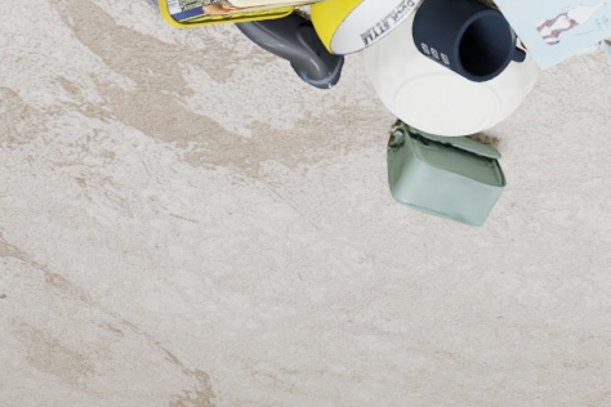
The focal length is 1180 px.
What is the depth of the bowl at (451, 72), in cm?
124.4
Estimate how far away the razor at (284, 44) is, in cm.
120.6
